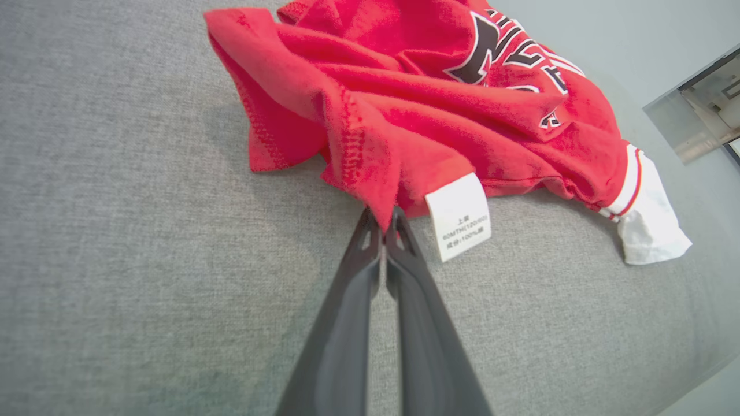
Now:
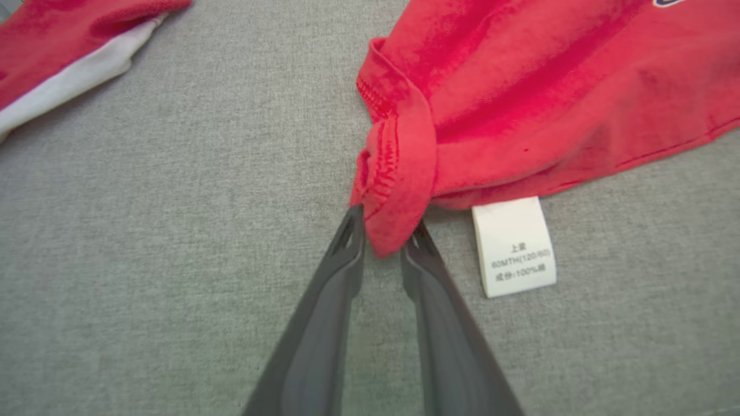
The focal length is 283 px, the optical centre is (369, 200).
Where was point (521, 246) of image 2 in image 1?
moved
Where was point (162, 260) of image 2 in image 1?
out of view
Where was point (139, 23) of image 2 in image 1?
out of view
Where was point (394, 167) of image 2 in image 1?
moved
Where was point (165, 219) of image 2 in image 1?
out of view
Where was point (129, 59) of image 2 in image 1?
out of view
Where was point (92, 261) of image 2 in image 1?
out of view
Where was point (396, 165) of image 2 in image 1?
moved
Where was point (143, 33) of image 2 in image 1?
out of view
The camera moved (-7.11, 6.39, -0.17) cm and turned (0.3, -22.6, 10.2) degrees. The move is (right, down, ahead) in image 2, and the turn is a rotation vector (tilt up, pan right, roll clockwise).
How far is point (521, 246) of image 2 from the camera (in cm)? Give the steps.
Match in image 1: it moved, so can't triangulate
Estimated depth ~ 9.8 cm
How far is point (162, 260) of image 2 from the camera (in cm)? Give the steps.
Match in image 1: out of view, so can't triangulate
Estimated depth ~ 10.5 cm
